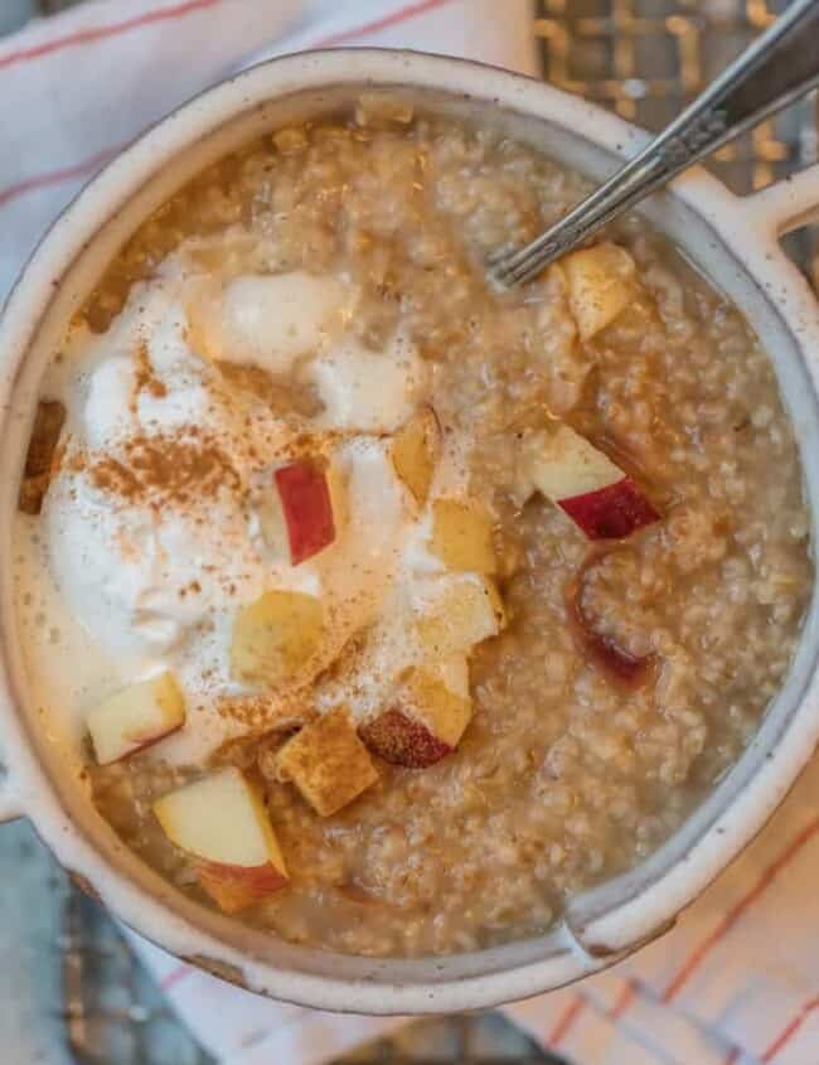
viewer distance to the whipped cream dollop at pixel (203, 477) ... 30.5 centimetres
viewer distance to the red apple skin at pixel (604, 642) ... 31.3 centimetres
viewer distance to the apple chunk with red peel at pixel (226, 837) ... 30.6 centimetres
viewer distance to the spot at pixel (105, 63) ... 33.4 centimetres
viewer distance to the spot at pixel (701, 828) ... 31.2 centimetres
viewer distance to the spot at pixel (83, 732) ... 31.0 centimetres
